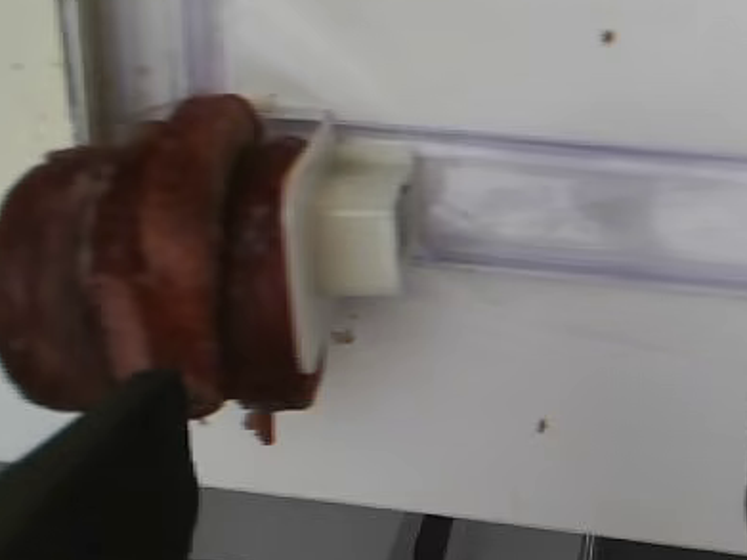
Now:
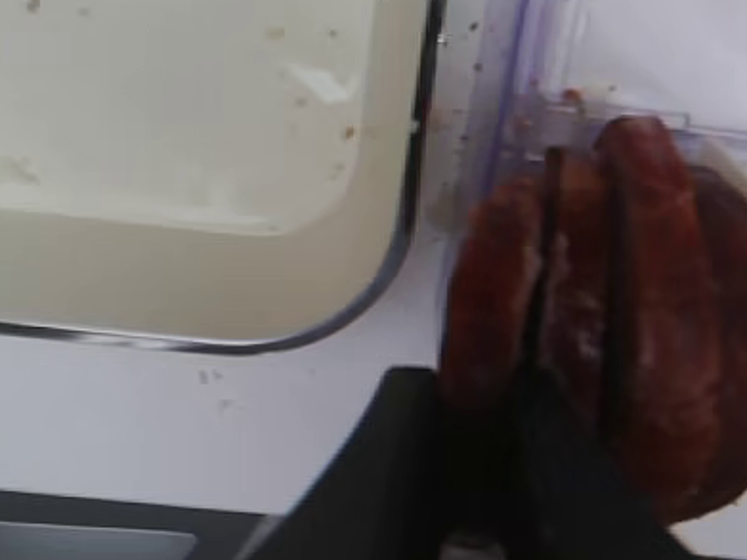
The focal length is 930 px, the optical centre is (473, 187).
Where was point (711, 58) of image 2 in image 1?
[338, 65]
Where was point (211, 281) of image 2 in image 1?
out of view
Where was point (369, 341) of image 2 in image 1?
hidden
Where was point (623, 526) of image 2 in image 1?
on the gripper
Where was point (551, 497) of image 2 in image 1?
on the gripper
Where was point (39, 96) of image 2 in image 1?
out of view
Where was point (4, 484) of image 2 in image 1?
out of view
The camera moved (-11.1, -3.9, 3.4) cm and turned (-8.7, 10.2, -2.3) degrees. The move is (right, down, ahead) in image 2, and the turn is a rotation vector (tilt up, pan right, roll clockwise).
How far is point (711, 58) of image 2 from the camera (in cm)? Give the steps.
Same point in image 1: (338, 65)
Lens distortion: small
With the camera's turn undone = (338, 65) rotated by (8.7, -10.2, 2.3) degrees = (163, -101)
Disparity in x = 163 - 711 = -548 px
Pixels from centre = 163 - 473 = -310 px
Depth = (focal length × move right - pixels from centre × move ahead) / disparity = (930 × (-11.1) - (-310) × 3.4) / (-548) = (-10323 - (-1054)) / (-548) = -9269 / (-548) = 16.9 cm
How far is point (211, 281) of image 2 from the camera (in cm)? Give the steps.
Same point in image 1: out of view, so can't triangulate
Depth ≈ 16.9 cm
